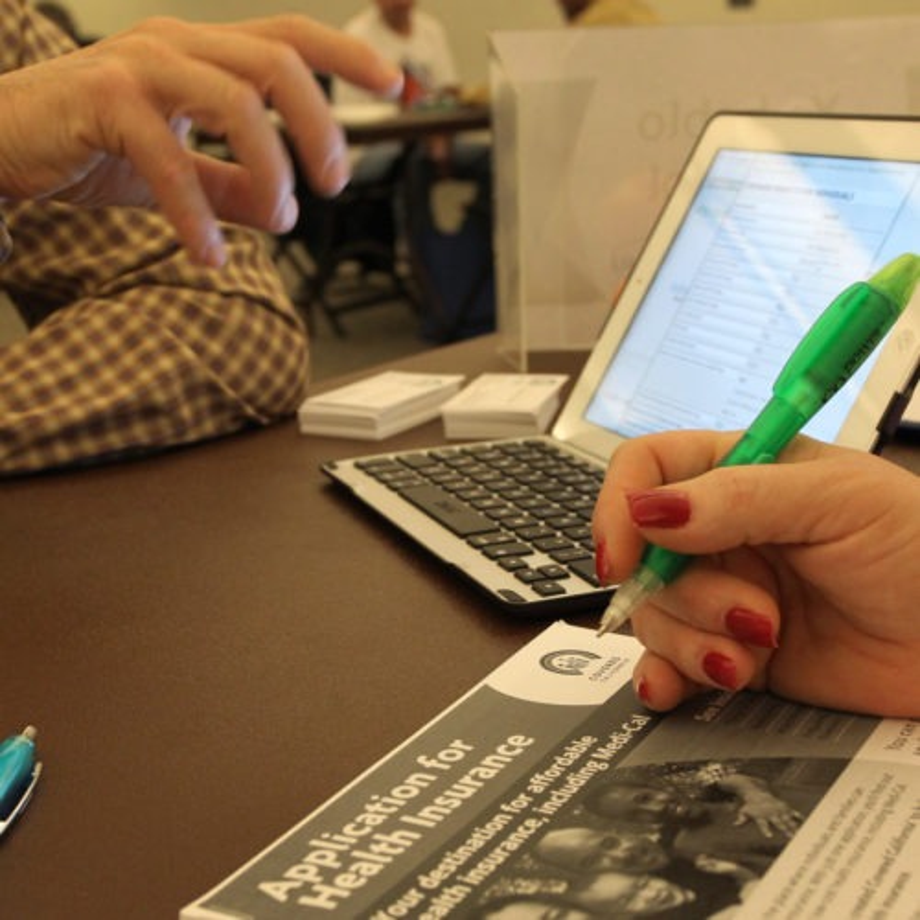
From the camera, how far is the spot at pixel [608, 120], in meters?
Answer: Roughly 1.44 m.
From the camera, how far is the keyboard key @ [448, 510], in meters?
Answer: Roughly 1.08 m.
From the camera, how far is the paper document @ [378, 405], in meters?
Answer: Roughly 1.27 m.
From the camera, how far is the spot at pixel [324, 676], in meters?
Answer: Roughly 0.92 m.
